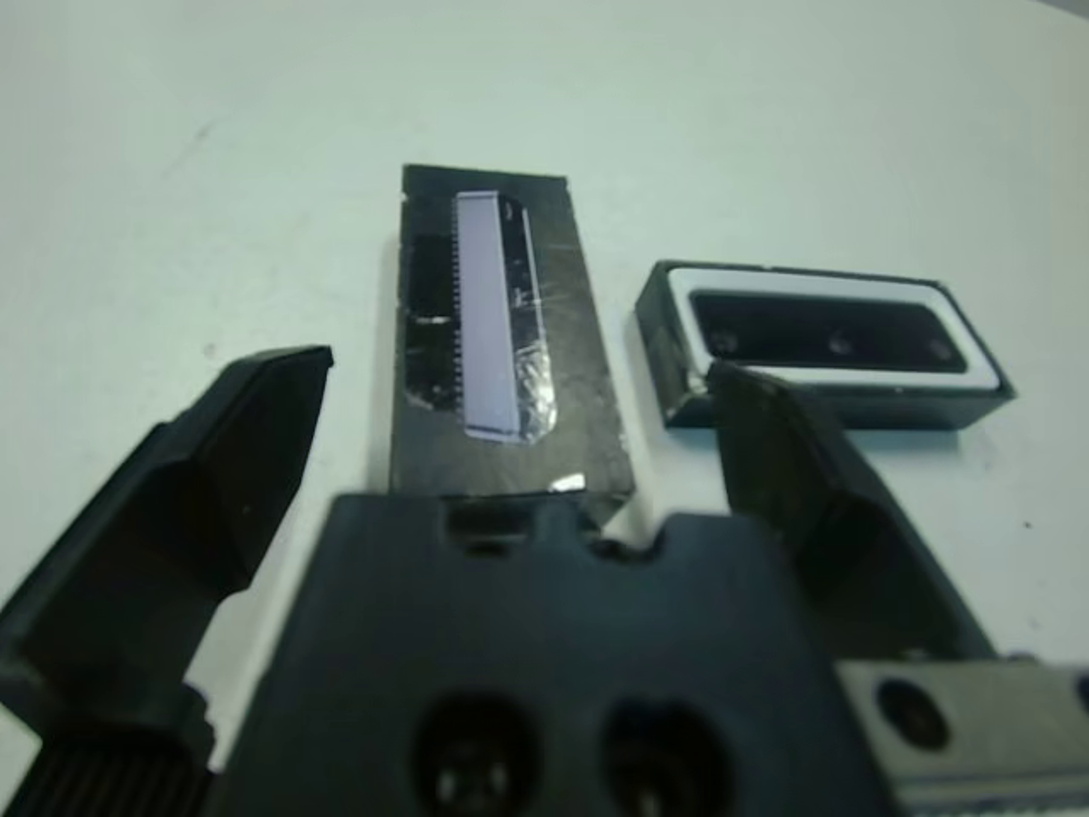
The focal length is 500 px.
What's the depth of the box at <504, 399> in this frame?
About 12 cm.

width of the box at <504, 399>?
About 5 cm.

